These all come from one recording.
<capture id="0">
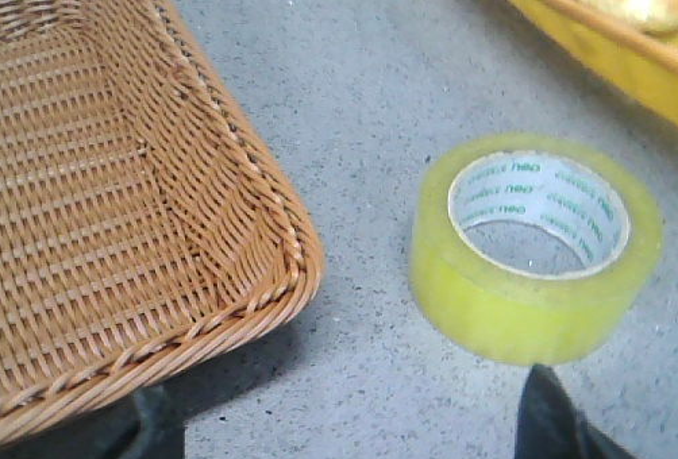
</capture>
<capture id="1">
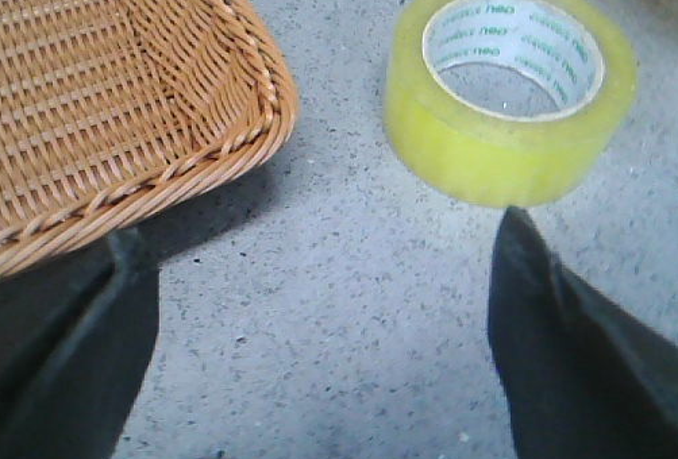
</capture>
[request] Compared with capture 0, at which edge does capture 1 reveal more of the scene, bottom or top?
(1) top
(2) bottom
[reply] (2)
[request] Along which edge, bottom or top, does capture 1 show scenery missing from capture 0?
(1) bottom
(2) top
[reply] (1)
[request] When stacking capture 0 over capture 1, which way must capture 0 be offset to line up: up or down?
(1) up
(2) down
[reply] (1)
